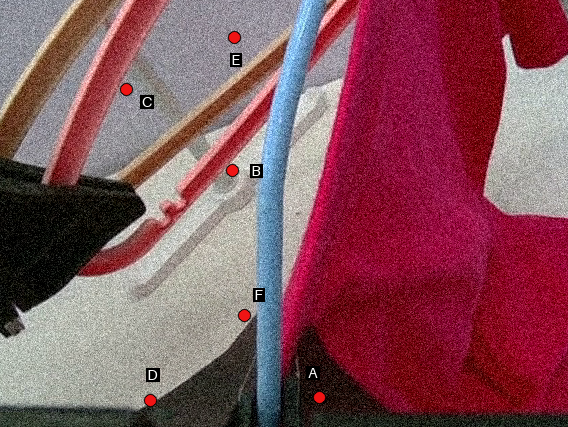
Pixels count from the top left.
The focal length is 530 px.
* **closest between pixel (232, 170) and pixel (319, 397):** Pixel (319, 397)
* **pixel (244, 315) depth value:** 60 cm
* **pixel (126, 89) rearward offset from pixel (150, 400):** 20 cm
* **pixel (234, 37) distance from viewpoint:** 73 cm
